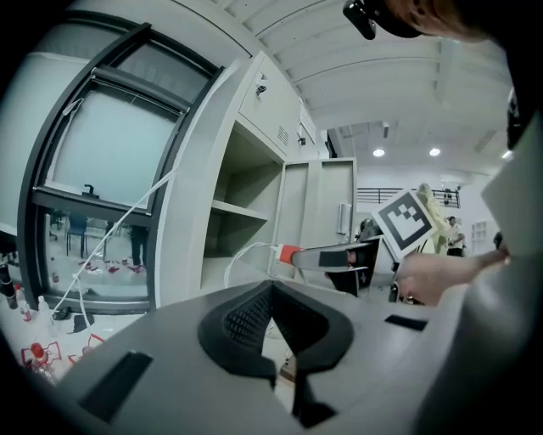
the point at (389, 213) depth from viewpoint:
4.5 in
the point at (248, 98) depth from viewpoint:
12.0 in
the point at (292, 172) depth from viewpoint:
18.2 in
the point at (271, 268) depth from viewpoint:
17.3 in
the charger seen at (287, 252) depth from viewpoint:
7.9 in
